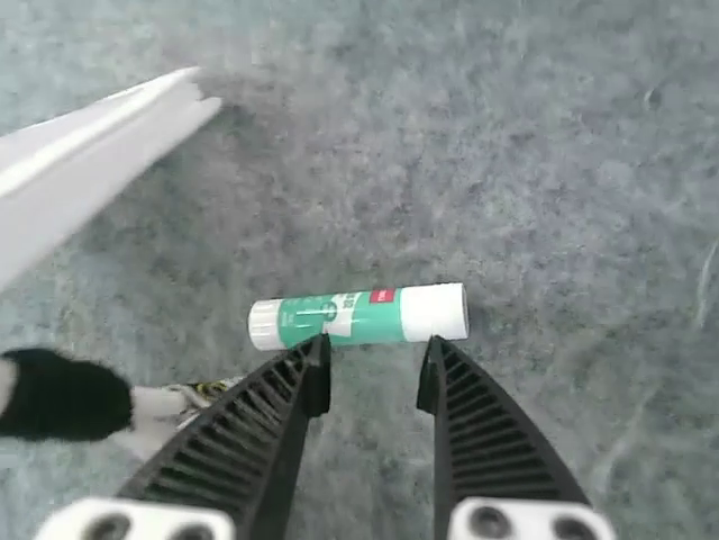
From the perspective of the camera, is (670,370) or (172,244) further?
(172,244)

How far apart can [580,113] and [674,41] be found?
0.049 m

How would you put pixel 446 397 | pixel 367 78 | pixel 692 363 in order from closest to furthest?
pixel 446 397 → pixel 692 363 → pixel 367 78

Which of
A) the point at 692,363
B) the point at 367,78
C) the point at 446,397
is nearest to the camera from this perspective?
the point at 446,397

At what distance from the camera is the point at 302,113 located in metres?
0.250

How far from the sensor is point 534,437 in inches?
3.75

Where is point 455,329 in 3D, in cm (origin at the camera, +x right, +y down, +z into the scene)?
(3.2, 2.2, 18.8)

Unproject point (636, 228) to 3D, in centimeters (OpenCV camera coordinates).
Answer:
(10.5, -1.6, 20.1)

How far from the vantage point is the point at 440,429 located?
0.329ft

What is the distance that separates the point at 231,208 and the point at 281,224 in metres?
0.029

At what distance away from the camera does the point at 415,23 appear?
24.5 cm

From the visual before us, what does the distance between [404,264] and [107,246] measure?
0.160 m

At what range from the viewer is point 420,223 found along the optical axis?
22.2 cm

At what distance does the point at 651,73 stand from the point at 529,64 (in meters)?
0.050

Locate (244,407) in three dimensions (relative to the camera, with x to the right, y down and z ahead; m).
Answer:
(-0.026, 0.028, 0.103)

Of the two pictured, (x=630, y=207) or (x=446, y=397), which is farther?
(x=630, y=207)

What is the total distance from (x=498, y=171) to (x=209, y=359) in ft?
0.511

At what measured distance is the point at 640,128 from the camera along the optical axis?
21.0 cm

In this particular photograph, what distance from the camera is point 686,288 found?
7.49 inches

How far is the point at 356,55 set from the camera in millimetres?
249

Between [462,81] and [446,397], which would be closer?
[446,397]

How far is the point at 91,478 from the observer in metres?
0.236

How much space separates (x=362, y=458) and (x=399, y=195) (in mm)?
113
